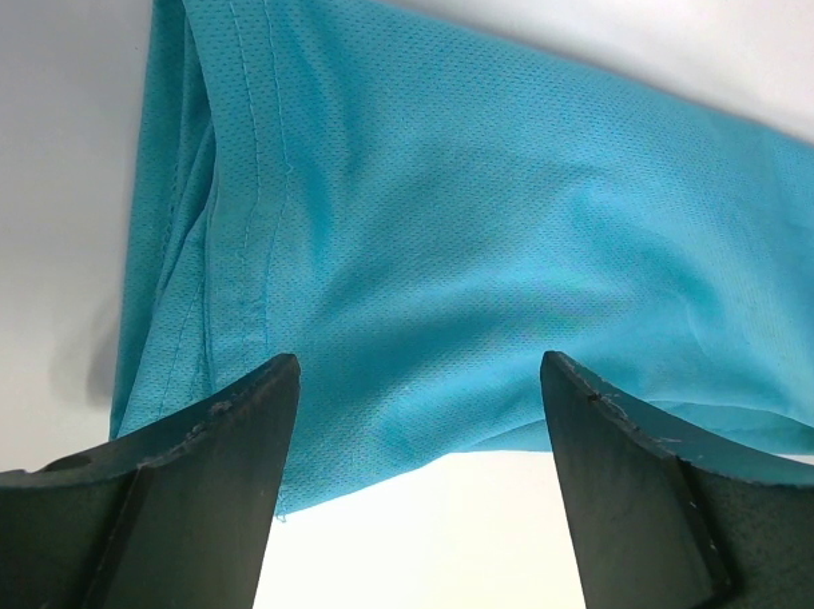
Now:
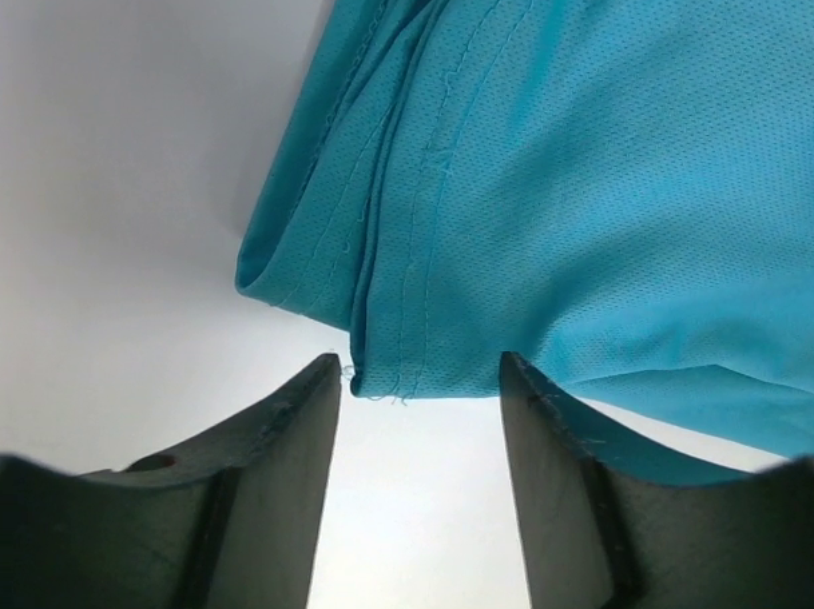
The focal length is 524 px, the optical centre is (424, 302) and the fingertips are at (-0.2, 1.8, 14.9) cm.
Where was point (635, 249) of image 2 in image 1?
[456, 332]
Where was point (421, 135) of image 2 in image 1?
[232, 295]
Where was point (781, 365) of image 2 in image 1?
[643, 384]
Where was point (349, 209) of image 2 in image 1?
[185, 368]
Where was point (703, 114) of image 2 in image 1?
[471, 227]
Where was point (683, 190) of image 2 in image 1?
[479, 283]
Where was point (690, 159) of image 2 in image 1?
[473, 262]
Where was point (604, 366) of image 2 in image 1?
[468, 434]
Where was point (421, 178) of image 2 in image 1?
[244, 325]
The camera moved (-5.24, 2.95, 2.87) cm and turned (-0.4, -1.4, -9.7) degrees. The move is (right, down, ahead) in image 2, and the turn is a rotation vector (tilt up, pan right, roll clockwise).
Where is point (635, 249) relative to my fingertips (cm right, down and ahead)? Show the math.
In image 1: (456, 332)
Lens distortion: small
Without the rotation = (456, 332) rotated by (0.4, 1.4, 9.7) degrees = (464, 334)
Parallax in x = 464 - 635 = -171 px
Pixels from centre = 464 - 424 = 40 px
Depth = (focal length * move right - pixels from centre * move ahead) / parallax = (524 * (-5.24) - 40 * 2.87) / (-171) = (-2745.76 - 114.8) / (-171) = -2860.56 / (-171) = 16.7 cm
Right of the camera = (x - centre x) * depth / focal length = (635 - 424) * 16.7 / 524 = 6.7 cm
Down from the camera = (y - centre y) * depth / focal length = (249 - 302) * 16.7 / 524 = -1.7 cm
Offset = (right, down, depth) - fingertips = (6.7, -1.7, 16.7) - (-0.2, 1.8, 14.9) = (6.9, -3.5, 1.8) cm
Between the fingers? no
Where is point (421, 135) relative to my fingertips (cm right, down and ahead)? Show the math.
In image 1: (232, 295)
Lens distortion: small
Without the rotation = (232, 295) rotated by (0.4, 1.4, 9.7) degrees = (250, 261)
Parallax in x = 250 - 421 = -171 px
Pixels from centre = 250 - 424 = -174 px
Depth = (focal length * move right - pixels from centre * move ahead) / parallax = (524 * (-5.24) - (-174) * 2.87) / (-171) = (-2745.76 - (-499.38)) / (-171) = -2246.38 / (-171) = 13.1 cm
Right of the camera = (x - centre x) * depth / focal length = (421 - 424) * 13.1 / 524 = -0.1 cm
Down from the camera = (y - centre y) * depth / focal length = (135 - 302) * 13.1 / 524 = -4.2 cm
Offset = (right, down, depth) - fingertips = (-0.1, -4.2, 13.1) - (-0.2, 1.8, 14.9) = (0.1, -6.0, -1.8) cm
Between the fingers? no
